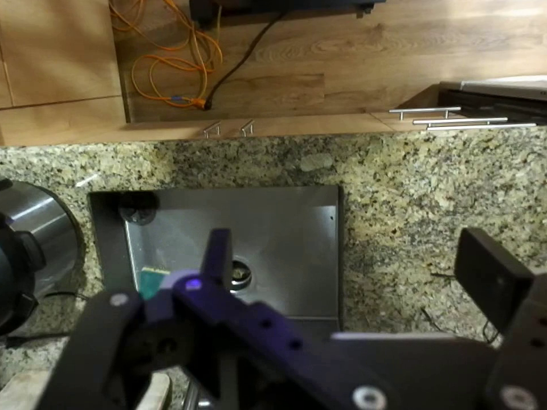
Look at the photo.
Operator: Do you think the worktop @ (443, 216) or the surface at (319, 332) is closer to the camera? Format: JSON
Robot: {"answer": "worktop @ (443, 216)"}
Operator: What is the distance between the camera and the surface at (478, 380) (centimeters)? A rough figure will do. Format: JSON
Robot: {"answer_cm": 9}
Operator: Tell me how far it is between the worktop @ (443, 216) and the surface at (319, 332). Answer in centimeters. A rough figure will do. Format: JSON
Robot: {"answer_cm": 40}
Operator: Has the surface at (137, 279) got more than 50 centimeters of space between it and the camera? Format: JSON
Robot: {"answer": true}
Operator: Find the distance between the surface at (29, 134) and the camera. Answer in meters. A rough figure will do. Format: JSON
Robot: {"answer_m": 0.97}
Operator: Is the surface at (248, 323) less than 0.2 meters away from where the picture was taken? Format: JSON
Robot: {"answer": true}
